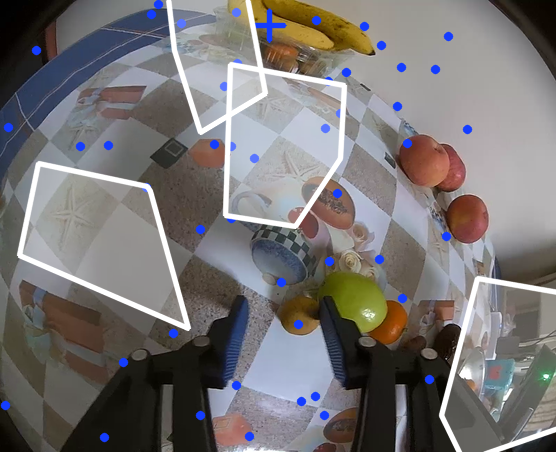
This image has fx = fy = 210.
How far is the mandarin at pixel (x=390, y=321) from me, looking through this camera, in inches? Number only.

5.2

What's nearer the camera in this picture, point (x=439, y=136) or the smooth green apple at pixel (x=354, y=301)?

smooth green apple at pixel (x=354, y=301)

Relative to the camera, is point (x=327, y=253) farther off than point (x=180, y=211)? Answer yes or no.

yes

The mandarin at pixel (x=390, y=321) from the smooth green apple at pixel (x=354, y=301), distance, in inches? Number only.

1.7

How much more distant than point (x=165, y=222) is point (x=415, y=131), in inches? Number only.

6.6

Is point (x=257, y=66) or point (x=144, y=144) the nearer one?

point (x=144, y=144)

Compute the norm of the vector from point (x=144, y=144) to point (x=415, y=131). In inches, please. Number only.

15.8

